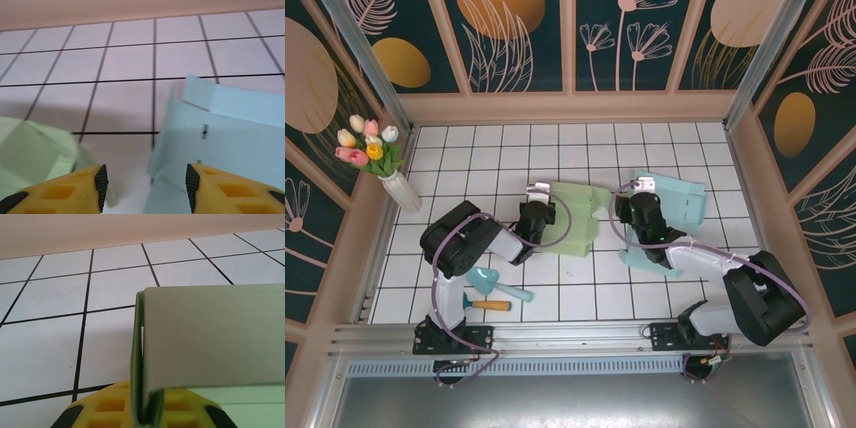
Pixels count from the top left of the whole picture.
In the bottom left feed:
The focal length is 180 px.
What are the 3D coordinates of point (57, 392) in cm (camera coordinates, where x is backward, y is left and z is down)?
(-14.4, 7.0, 5.8)

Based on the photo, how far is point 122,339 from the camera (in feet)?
0.59

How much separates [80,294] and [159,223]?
250 millimetres

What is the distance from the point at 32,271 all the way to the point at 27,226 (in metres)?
0.12

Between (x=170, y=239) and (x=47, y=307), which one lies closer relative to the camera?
(x=47, y=307)

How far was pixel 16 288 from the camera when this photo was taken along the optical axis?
26.6 centimetres

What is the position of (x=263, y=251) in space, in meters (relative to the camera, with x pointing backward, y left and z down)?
(-0.307, -0.215, -0.125)

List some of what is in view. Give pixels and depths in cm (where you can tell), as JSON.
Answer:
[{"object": "counter", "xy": [53, 348], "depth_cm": 17.8}, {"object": "green paper box", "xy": [213, 334]}]

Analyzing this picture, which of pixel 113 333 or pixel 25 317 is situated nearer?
pixel 113 333

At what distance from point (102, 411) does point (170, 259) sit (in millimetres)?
283

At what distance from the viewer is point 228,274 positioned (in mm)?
258

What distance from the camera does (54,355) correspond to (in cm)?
17.2

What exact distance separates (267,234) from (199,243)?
0.15 m

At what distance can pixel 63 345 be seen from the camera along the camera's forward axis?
0.18m

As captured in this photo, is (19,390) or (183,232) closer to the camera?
(19,390)

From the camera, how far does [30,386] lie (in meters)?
0.15

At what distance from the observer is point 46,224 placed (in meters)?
0.35

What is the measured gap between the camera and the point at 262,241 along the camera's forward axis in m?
0.34
